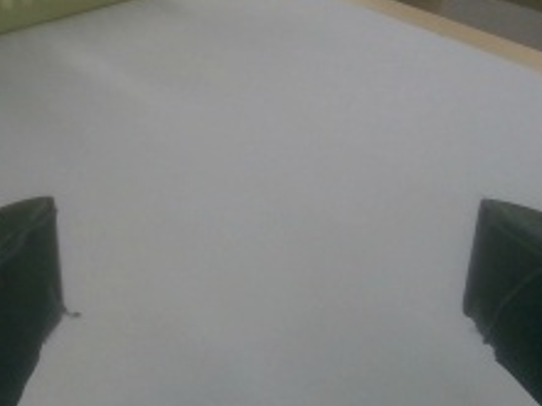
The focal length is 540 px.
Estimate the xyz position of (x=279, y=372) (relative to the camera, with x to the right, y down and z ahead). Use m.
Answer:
(0.002, 0.059, 0.187)

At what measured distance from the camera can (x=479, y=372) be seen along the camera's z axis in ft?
0.652

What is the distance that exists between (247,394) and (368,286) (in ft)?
0.232

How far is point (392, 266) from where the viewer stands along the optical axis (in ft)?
0.764

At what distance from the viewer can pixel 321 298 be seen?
0.214 m

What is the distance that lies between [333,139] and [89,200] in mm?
138

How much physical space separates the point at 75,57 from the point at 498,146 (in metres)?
0.268

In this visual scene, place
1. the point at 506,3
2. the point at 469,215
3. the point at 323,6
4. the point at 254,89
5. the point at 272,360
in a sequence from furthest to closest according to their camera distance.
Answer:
the point at 506,3 → the point at 323,6 → the point at 254,89 → the point at 469,215 → the point at 272,360

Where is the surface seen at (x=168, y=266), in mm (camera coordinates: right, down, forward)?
(-42, 26, 216)

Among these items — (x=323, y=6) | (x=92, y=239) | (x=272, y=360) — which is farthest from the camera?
(x=323, y=6)

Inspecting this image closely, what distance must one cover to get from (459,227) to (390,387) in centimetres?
9.8

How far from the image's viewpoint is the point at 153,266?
0.215m

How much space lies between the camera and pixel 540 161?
0.312 m

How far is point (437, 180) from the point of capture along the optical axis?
284 millimetres

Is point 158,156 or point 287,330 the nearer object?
point 287,330

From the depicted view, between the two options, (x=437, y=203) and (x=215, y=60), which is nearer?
(x=437, y=203)

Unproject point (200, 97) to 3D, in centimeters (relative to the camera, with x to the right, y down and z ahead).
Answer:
(-4.3, -6.4, 32.2)

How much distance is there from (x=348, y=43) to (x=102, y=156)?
224 mm

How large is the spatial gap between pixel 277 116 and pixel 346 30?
5.97 inches

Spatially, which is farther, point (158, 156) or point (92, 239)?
point (158, 156)

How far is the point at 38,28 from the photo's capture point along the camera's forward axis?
1.219 feet

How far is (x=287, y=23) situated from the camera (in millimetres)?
423

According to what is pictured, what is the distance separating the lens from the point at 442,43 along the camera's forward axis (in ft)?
1.393
